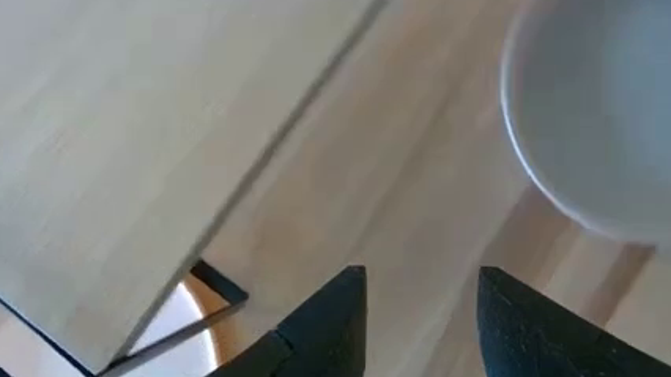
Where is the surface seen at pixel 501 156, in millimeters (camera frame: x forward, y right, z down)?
(317, 106, -20)

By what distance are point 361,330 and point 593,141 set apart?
0.276m

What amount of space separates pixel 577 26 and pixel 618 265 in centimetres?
15.4

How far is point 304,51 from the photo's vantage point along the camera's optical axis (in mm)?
188

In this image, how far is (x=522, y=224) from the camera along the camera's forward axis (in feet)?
1.019

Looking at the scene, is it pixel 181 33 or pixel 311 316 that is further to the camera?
pixel 181 33

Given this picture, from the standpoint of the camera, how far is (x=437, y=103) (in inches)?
12.82

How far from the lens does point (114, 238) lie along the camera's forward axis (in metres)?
0.191

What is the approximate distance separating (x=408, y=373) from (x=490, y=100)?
7.08 inches

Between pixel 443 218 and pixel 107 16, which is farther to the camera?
pixel 443 218

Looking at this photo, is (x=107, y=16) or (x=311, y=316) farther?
(x=107, y=16)

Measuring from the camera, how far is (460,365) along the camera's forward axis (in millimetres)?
307

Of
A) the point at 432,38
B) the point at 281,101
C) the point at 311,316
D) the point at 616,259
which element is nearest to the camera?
the point at 311,316

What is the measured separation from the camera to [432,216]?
31.9 cm

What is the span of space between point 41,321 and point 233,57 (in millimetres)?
118

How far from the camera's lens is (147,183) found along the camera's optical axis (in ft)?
0.627

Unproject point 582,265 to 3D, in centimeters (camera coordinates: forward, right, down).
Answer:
(30.3, 15.3, 4.8)

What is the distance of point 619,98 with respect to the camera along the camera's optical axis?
12.15 inches

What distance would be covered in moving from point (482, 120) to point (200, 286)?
20.8cm

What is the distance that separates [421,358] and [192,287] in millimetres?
151

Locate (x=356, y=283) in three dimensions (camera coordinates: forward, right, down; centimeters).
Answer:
(9.5, 0.4, 1.8)

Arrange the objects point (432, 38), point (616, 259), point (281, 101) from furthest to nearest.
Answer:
1. point (432, 38)
2. point (616, 259)
3. point (281, 101)

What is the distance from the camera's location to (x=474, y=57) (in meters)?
0.325
